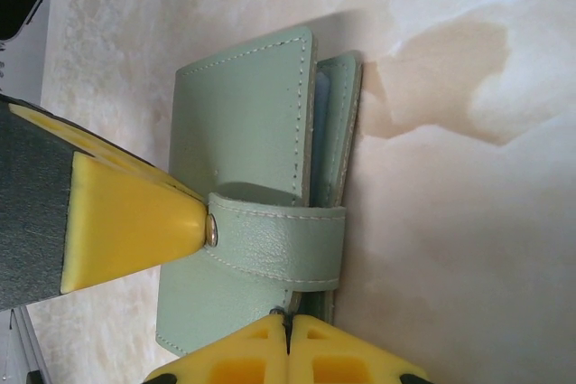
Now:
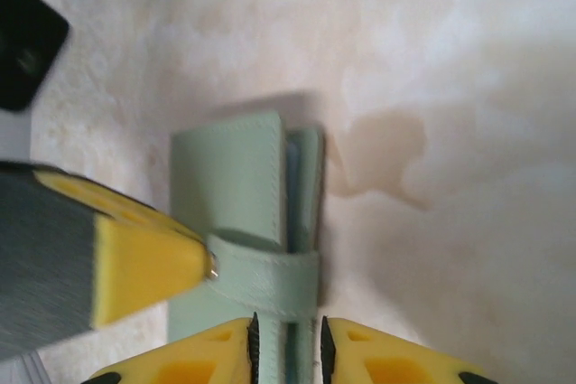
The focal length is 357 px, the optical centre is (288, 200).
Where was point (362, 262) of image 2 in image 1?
[405, 218]
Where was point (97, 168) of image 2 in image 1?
[102, 131]
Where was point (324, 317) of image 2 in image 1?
on the gripper
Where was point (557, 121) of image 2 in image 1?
out of view
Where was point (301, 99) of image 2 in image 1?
[337, 22]
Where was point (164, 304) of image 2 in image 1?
[157, 273]
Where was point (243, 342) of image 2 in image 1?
on the gripper
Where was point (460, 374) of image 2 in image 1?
on the gripper
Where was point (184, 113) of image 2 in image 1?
[196, 59]
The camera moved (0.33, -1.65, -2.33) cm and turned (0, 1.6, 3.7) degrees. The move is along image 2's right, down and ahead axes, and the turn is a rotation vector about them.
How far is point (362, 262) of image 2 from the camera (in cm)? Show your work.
Same point in image 1: (405, 218)
Lens distortion: small
Without the rotation = (405, 218) rotated by (0, -1.6, -3.7) degrees = (395, 211)
Disparity in y = 211 − 262 = -51 px
Pixels from centre = 211 − 200 = 11 px
Depth = (focal length × move down − pixels from centre × move ahead) ÷ disparity = (357 × (-1.65) − 11 × (-2.33)) ÷ (-51) = (-589.05 − (-25.63)) ÷ (-51) = -563.42 ÷ (-51) = 11.0 cm
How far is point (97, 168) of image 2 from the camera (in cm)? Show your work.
Same point in image 1: (102, 131)
Lens distortion: small
Without the rotation = (102, 131) rotated by (0, -1.6, -3.7) degrees = (85, 143)
Disparity in y = 143 − 168 = -25 px
Pixels from centre = 143 − 200 = -57 px
Depth = (focal length × move down − pixels from centre × move ahead) ÷ disparity = (357 × (-1.65) − (-57) × (-2.33)) ÷ (-25) = (-589.05 − 132.81) ÷ (-25) = -721.86 ÷ (-25) = 28.9 cm
